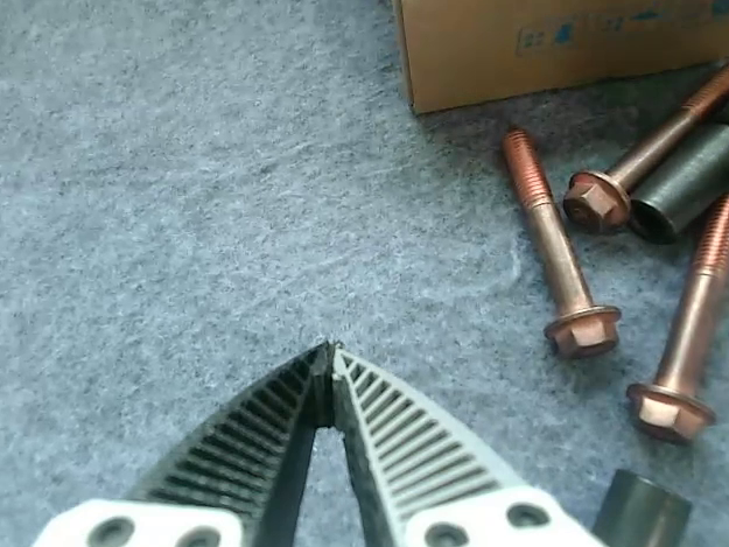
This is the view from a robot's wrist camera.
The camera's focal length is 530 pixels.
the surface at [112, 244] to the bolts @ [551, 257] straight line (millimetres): 147
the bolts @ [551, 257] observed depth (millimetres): 149
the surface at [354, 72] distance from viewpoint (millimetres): 190
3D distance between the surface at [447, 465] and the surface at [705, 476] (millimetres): 87
